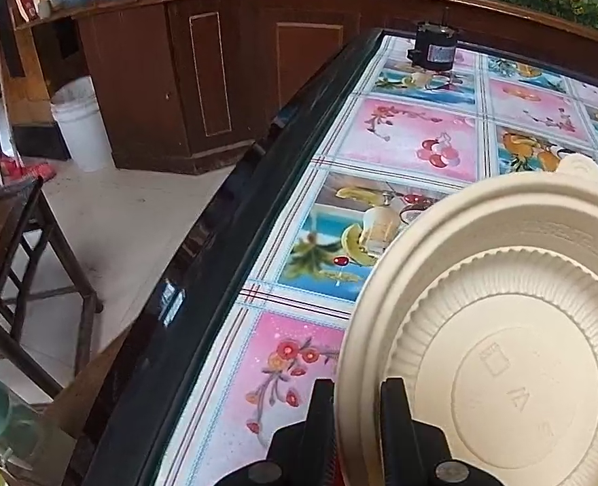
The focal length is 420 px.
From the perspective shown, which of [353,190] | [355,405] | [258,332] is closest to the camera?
[355,405]

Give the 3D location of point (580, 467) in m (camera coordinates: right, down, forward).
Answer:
(0.109, 0.087, 0.119)

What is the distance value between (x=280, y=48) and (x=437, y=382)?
4.626 ft

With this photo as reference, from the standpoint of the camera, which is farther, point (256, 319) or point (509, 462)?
point (256, 319)

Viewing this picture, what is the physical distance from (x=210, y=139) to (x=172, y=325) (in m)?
1.44

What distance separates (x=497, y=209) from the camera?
0.425 feet

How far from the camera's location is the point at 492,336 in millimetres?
145

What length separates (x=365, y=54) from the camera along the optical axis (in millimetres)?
559

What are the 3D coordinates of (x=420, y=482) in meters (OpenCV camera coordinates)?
(0.023, 0.047, 0.070)

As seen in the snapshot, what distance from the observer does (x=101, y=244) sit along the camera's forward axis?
4.592 ft

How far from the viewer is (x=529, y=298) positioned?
0.480ft

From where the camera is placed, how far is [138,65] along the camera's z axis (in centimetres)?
135.9

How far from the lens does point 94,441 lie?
192 mm

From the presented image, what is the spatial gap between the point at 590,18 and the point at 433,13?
1.731 feet

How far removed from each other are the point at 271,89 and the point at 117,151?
734 mm

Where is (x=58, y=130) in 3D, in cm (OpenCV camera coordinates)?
(-116.2, -55.1, 171.7)

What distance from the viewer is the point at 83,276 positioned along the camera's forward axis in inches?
43.44

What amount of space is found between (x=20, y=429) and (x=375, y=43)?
26.72 inches

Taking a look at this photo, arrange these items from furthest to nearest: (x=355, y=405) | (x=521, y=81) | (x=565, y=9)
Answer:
(x=565, y=9), (x=521, y=81), (x=355, y=405)

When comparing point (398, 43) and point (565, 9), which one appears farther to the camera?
point (565, 9)

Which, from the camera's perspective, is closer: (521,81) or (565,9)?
(521,81)

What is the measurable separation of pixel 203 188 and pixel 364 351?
1.53 metres

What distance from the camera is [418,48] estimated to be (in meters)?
0.52
